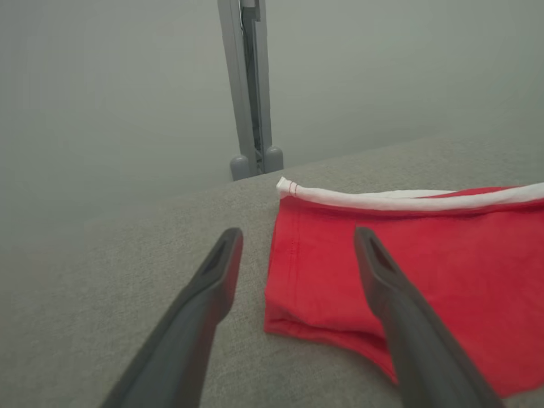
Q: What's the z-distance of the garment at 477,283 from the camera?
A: 147 mm
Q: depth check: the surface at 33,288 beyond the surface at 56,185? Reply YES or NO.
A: NO
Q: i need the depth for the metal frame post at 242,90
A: 509 mm
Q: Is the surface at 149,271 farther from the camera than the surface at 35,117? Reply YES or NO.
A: NO
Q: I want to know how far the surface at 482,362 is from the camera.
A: 117 mm
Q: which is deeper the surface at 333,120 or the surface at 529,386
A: the surface at 333,120
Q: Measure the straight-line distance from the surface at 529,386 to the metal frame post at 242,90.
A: 520 mm
